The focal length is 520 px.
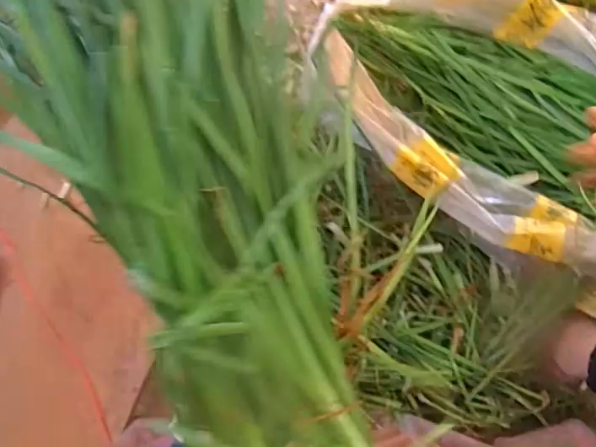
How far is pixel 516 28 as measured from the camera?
592mm

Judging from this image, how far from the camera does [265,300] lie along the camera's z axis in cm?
24.9

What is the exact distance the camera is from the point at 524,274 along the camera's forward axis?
578 millimetres

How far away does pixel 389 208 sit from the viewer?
68.4 cm

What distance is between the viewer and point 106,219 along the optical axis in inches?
9.07

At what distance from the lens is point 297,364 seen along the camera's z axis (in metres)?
0.254
